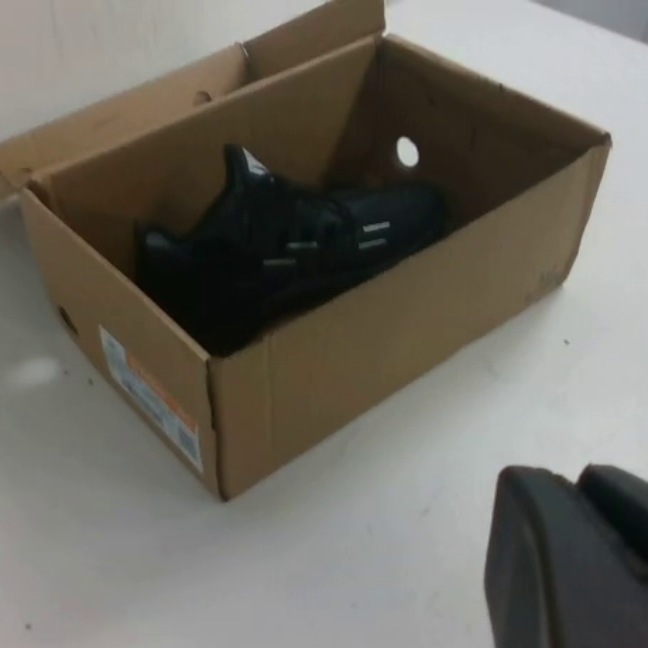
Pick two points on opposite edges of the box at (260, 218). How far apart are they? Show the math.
Actual span ≈ 33.3 cm
Endpoints: (75, 339), (480, 76)
Span in the image = √((480 - 75)² + (339 - 76)²) = 483 px
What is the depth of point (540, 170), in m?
0.585
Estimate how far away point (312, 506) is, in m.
0.499
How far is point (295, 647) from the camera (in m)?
0.440
